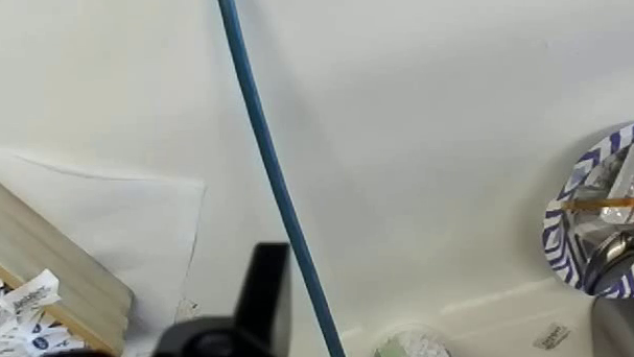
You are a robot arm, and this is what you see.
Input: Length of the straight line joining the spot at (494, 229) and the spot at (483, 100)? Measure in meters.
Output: Around 0.109 meters.
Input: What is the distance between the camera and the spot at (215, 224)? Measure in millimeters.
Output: That's 524 millimeters.
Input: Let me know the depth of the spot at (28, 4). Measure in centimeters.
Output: Depth: 42.9 centimeters.
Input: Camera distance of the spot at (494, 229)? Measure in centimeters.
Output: That's 54.7 centimeters.
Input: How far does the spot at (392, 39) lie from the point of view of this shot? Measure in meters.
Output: It's roughly 0.455 meters from the lens.
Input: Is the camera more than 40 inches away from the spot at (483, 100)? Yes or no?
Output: No
